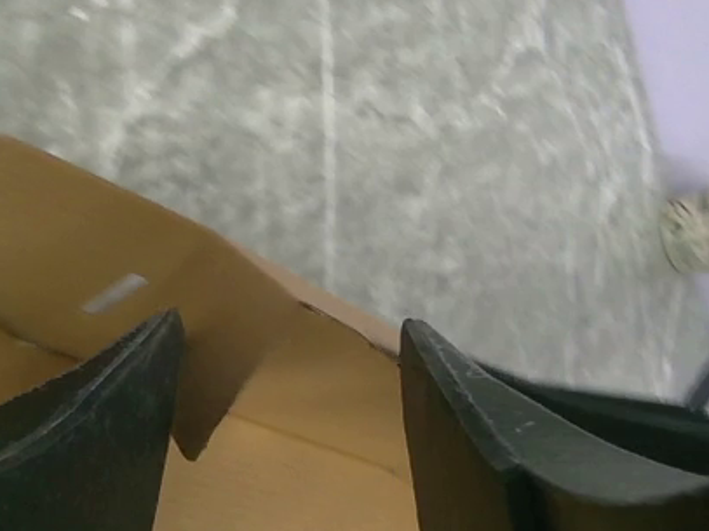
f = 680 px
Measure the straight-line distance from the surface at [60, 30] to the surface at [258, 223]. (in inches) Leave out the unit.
4
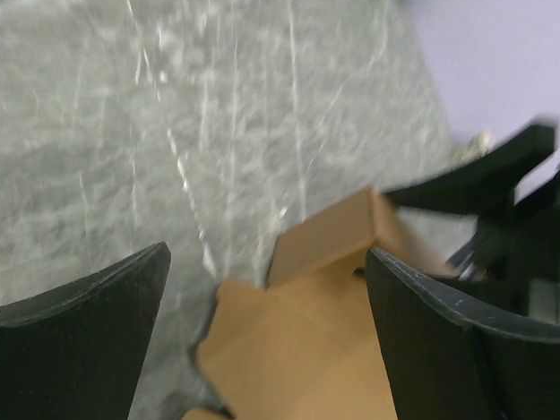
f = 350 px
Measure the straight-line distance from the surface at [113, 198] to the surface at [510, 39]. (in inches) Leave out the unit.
28
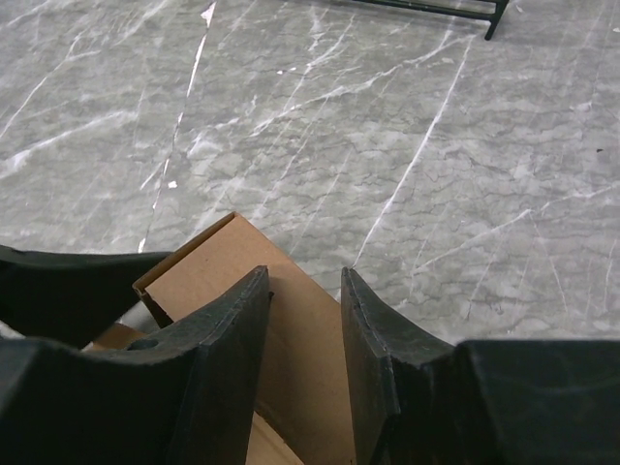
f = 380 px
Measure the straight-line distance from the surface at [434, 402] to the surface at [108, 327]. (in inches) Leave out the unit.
8
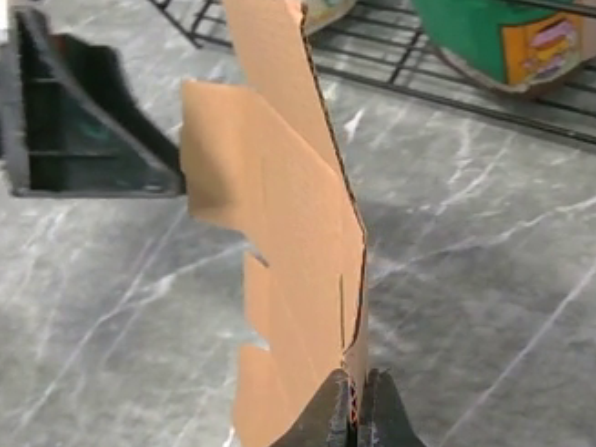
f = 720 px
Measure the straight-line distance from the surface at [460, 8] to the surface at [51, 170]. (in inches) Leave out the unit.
9
